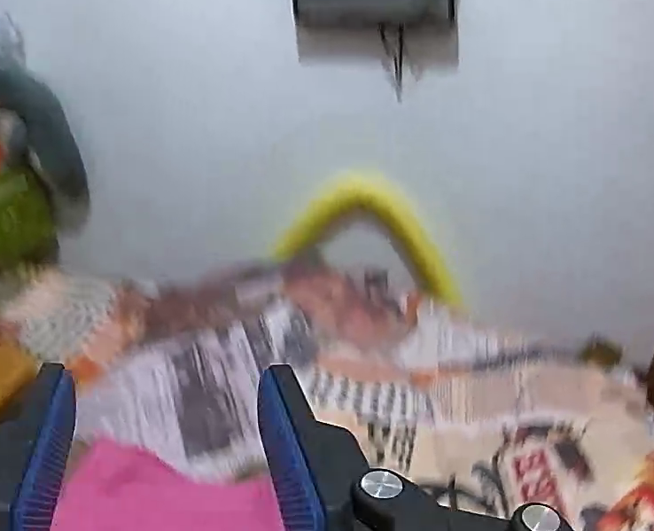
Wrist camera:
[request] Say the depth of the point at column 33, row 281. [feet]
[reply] around 3.4 ft
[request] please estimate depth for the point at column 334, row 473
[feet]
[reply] around 0.3 ft
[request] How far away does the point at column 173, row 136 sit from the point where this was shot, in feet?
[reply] around 5.0 ft
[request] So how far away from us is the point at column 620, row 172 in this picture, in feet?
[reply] around 4.3 ft
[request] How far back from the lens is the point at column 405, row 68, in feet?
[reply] around 4.4 ft
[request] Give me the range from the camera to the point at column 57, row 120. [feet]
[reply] around 4.7 ft
